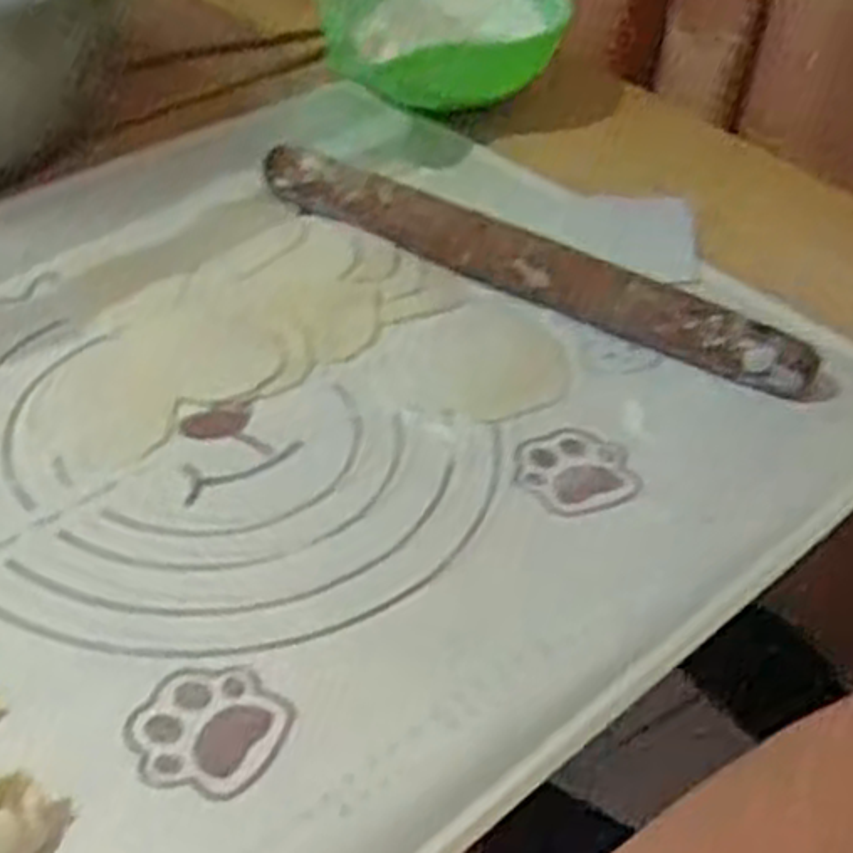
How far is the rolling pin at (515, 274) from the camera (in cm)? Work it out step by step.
Endpoints: (263, 162), (817, 379)
Actual size ≈ 27.4 cm
Apparent size = sqrt((817 - 263)^2 + (379 - 162)^2) = 595 px
Focal length ≈ 1310 px
Depth = focal length * actual size / apparent size = 1310 * 27.4 / 595 = 60.3 cm
